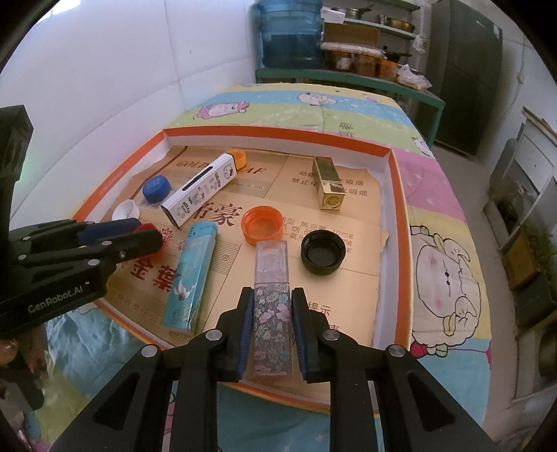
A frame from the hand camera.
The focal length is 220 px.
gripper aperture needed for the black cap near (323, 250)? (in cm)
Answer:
About 3.0 cm.
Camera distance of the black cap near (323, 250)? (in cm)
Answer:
About 14.5 cm.
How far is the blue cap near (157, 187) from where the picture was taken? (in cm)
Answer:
About 18.3 cm.
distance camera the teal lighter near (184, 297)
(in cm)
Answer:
About 12.1 cm.
